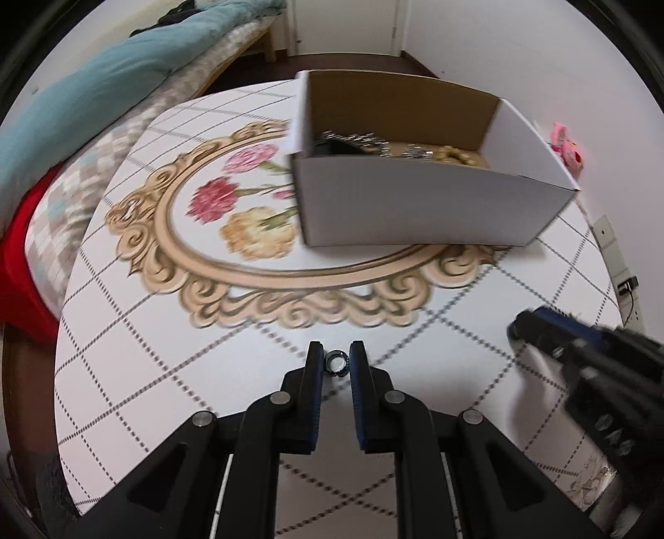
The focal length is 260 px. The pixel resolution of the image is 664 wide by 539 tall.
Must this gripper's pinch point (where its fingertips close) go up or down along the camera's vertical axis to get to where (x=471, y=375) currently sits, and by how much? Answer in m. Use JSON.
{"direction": "down", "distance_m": 0.019}

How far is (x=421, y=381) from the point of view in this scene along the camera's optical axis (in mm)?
123

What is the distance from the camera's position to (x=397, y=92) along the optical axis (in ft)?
0.513

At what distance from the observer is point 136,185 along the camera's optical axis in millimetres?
188

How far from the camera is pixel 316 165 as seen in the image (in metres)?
0.097

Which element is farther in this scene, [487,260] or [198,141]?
[198,141]

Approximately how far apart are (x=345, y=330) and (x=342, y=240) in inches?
2.07

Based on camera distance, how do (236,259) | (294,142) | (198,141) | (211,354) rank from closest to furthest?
(294,142) < (211,354) < (236,259) < (198,141)

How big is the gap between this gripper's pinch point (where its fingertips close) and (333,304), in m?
0.024

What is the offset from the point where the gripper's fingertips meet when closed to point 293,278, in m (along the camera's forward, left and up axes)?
(0.017, 0.024, 0.036)

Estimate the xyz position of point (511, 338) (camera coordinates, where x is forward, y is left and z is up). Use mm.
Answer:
(132, -113, -36)

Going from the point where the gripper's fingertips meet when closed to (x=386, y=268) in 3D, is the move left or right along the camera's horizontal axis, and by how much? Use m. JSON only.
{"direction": "right", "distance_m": 0.031}

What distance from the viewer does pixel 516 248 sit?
0.160m

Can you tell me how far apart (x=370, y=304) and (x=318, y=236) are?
0.159 ft

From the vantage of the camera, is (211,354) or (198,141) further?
(198,141)

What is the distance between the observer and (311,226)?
135 mm

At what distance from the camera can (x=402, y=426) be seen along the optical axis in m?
0.064

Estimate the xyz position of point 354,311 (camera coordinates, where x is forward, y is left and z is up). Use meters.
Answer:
(0.140, -0.011, -0.016)

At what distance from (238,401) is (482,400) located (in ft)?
0.445

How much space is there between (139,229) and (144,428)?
0.509 ft

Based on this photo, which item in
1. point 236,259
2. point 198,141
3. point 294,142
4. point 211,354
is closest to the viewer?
point 294,142

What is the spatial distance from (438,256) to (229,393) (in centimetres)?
15.0

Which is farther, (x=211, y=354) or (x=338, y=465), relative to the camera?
(x=211, y=354)

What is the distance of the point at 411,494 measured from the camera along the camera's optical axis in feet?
0.131

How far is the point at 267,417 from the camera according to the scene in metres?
0.061

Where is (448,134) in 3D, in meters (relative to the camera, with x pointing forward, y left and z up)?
(0.190, -0.105, 0.137)
